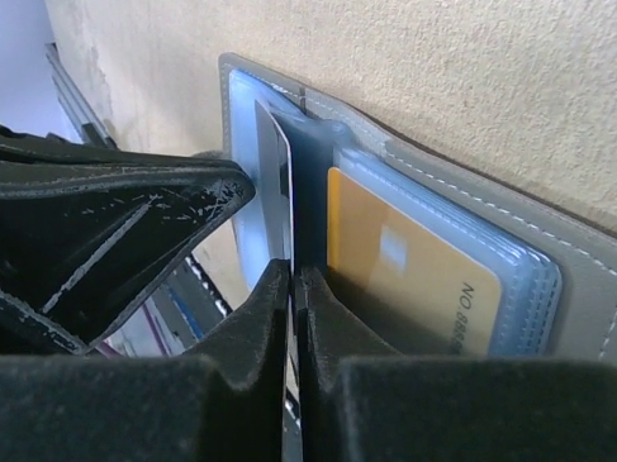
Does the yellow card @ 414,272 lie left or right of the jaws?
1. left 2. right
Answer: 2
